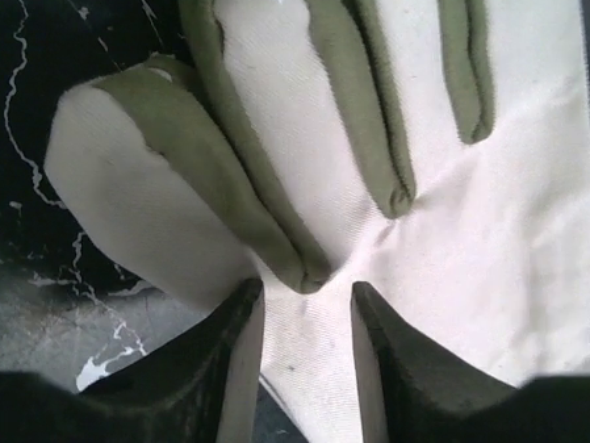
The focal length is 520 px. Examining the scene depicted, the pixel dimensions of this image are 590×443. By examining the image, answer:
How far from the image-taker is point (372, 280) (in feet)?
0.551

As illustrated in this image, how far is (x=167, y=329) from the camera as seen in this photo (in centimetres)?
15.3

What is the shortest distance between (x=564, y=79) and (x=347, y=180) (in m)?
0.075

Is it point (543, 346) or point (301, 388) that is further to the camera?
point (543, 346)

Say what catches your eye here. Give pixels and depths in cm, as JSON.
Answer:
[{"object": "glove", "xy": [490, 209], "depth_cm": 17.1}]

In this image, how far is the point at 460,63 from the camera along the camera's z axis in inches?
5.20

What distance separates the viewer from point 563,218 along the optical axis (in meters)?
0.180

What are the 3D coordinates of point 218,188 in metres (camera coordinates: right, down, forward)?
(-0.016, -0.007, 0.113)

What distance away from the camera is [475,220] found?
0.170 meters

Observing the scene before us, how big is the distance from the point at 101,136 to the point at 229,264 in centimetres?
4.6

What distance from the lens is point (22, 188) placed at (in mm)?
118

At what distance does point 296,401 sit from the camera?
175 millimetres

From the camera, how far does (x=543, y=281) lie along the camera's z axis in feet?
0.643

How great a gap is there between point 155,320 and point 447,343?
111 mm

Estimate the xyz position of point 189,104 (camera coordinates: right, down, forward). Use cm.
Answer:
(-2.1, -2.3, 10.2)

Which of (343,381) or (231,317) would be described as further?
(343,381)

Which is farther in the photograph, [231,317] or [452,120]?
[452,120]

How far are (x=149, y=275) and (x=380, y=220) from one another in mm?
68
